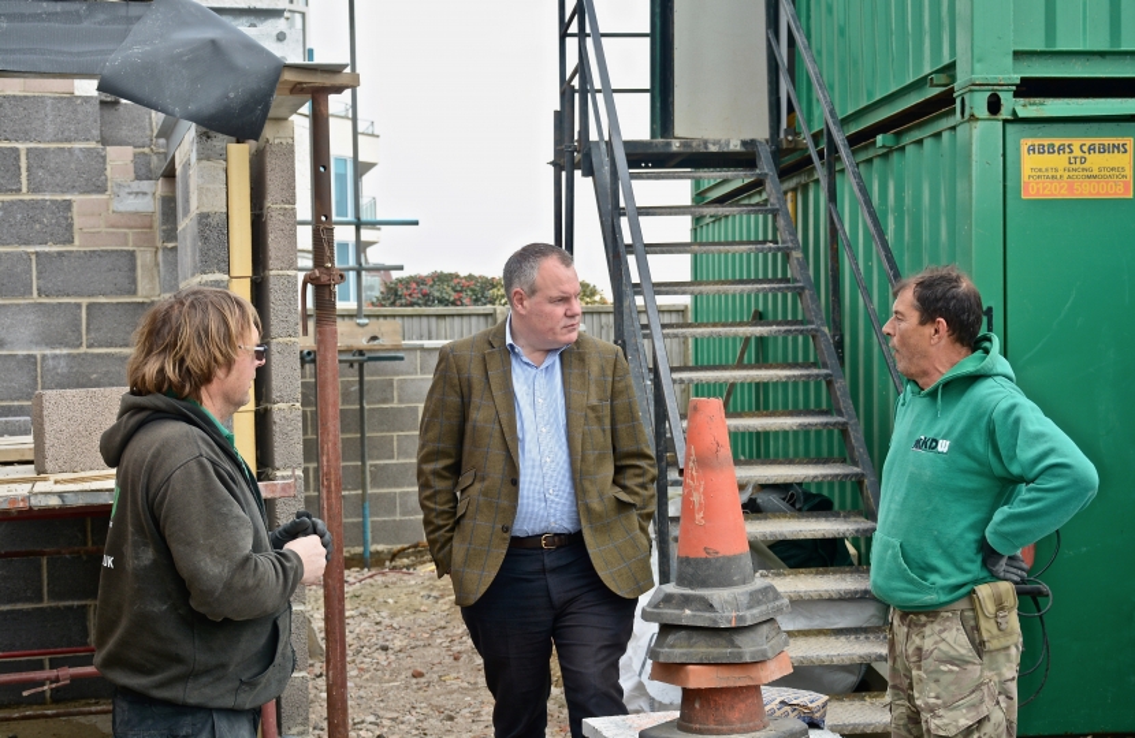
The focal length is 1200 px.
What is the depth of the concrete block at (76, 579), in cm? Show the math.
Edge pixels: (46, 569), (100, 569)
Actual span ≈ 24.9 cm
Apparent span = 100 - 46 = 54 px
Distance from the camera = focal length * actual span / apparent span = 1200 * 24.9 / 54 = 553.3 cm
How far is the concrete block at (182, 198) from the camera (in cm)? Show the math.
Edge pixels: (182, 164), (184, 221)
Actual span ≈ 25.8 cm
Apparent span = sqrt((184 - 182)^2 + (221 - 164)^2) = 57 px
Distance from the camera = focal length * actual span / apparent span = 1200 * 25.8 / 57 = 543.2 cm
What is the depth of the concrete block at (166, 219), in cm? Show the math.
Edge pixels: (166, 195), (167, 244)
Actual span ≈ 23.9 cm
Apparent span = sqrt((167 - 166)^2 + (244 - 195)^2) = 49 px
Distance from the camera = focal length * actual span / apparent span = 1200 * 23.9 / 49 = 585.3 cm
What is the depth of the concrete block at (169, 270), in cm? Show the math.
Edge pixels: (167, 245), (169, 294)
Actual span ≈ 24.0 cm
Apparent span = sqrt((169 - 167)^2 + (294 - 245)^2) = 49 px
Distance from the camera = focal length * actual span / apparent span = 1200 * 24.0 / 49 = 587.8 cm
